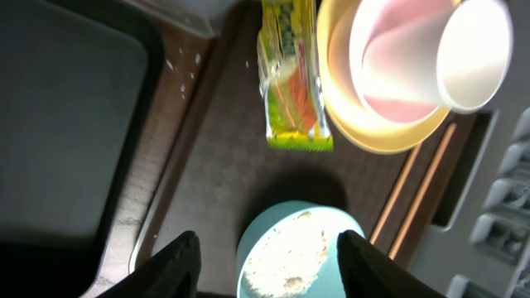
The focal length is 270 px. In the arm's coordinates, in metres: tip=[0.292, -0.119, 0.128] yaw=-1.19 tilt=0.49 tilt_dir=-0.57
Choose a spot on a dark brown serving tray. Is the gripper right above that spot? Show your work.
Dark brown serving tray: at (230, 176)
Where the gripper would land: (199, 163)
Offset right in the picture ≈ 0.025 m
Offset up in the picture ≈ -0.014 m
Picture right, in the arm's axes = (cos(yaw), sin(yaw)) = (cos(-1.19), sin(-1.19)) = (0.372, -0.928)
Picture up, in the arm's axes = (-sin(yaw), cos(yaw)) = (0.928, 0.372)
Move = offset right × picture right + offset up × picture up = 0.025 × (0.372, -0.928) + (-0.014) × (0.928, 0.372) = (-0.004, -0.028) m
Target = tip + move = (0.292, -0.119) + (-0.004, -0.028) = (0.288, -0.147) m
Distance to move = √((-0.004)² + (-0.028)²) = 0.028 m
Lined up (within 0.02 m)? 0.028 ≥ 0.02, so no
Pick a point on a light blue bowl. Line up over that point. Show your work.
Light blue bowl: at (282, 211)
Where the gripper would land: (199, 163)
Offset right in the picture ≈ 0.064 m
Offset up in the picture ≈ -0.042 m
Picture right, in the arm's axes = (cos(yaw), sin(yaw)) = (cos(-1.19), sin(-1.19)) = (0.372, -0.928)
Picture up, in the arm's axes = (-sin(yaw), cos(yaw)) = (0.928, 0.372)
Move = offset right × picture right + offset up × picture up = 0.064 × (0.372, -0.928) + (-0.042) × (0.928, 0.372) = (-0.015, -0.075) m
Target = tip + move = (0.292, -0.119) + (-0.015, -0.075) = (0.277, -0.194) m
Distance to move = √((-0.015)² + (-0.075)²) = 0.076 m
Lined up before moving (within 0.02 m)? 0.076 ≥ 0.02, so no
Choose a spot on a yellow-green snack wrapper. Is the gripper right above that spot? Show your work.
Yellow-green snack wrapper: at (290, 86)
Where the gripper would land: (199, 163)
Offset right in the picture ≈ 0.069 m
Offset up in the picture ≈ 0.061 m
Picture right, in the arm's axes = (cos(yaw), sin(yaw)) = (cos(-1.19), sin(-1.19)) = (0.372, -0.928)
Picture up, in the arm's axes = (-sin(yaw), cos(yaw)) = (0.928, 0.372)
Move = offset right × picture right + offset up × picture up = 0.069 × (0.372, -0.928) + 0.061 × (0.928, 0.372) = (0.082, -0.041) m
Target = tip + move = (0.292, -0.119) + (0.082, -0.041) = (0.374, -0.160) m
Distance to move = √(0.082² + (-0.041)²) = 0.092 m
Lined up (within 0.02 m)? 0.092 ≥ 0.02, so no
